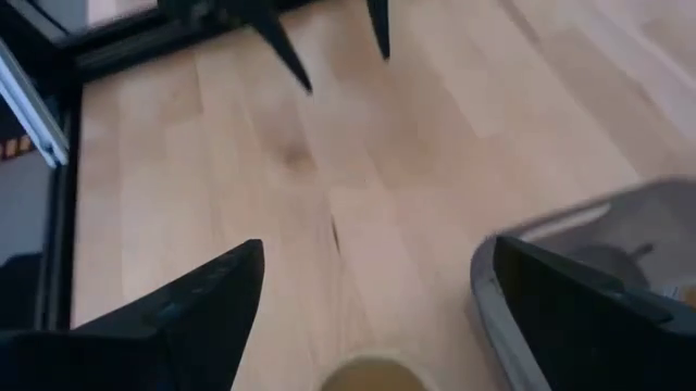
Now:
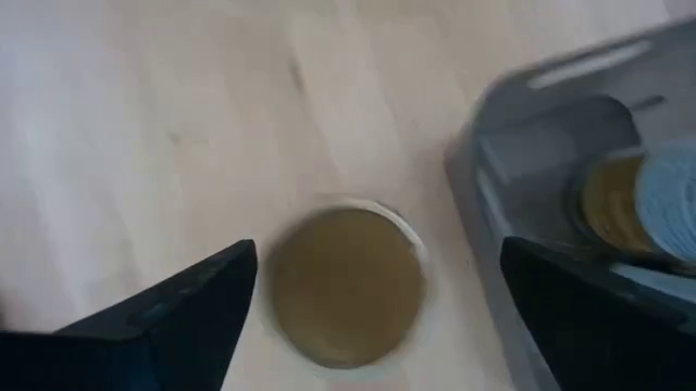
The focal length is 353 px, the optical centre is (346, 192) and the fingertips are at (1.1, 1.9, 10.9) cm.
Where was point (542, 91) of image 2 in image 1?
[538, 243]
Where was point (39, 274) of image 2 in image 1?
out of view
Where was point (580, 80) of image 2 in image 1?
[562, 235]
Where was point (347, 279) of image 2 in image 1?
out of view
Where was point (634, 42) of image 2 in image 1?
[602, 204]
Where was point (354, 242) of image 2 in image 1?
out of view
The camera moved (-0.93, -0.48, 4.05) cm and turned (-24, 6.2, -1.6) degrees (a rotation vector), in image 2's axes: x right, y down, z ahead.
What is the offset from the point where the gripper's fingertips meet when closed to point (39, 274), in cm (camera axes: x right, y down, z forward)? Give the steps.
In image 1: out of view, so can't triangulate
Depth by eye ≈ 22.9 cm
Right of the camera ≈ -20.2 cm
Down from the camera ≈ 5.4 cm
Offset = (right, down, depth) - fingertips = (-20.2, 5.4, 22.9) - (1.1, 1.9, 10.9) = (-21.3, 3.5, 12.0) cm
If I closed now, would that point be between the fingertips? no
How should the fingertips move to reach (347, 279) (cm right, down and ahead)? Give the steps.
In image 1: out of view, so can't triangulate
Depth by eye ≈ 22.1 cm
Right of the camera = (x - centre x) × depth / focal length = (347 - 346) × 22.1 / 353 = 0.1 cm
Down from the camera = (y - centre y) × depth / focal length = (279 - 192) × 22.1 / 353 = 5.4 cm
Offset = (right, down, depth) - fingertips = (0.1, 5.4, 22.1) - (1.1, 1.9, 10.9) = (-1.0, 3.5, 11.2) cm
If I closed now, would that point be between the fingertips? no
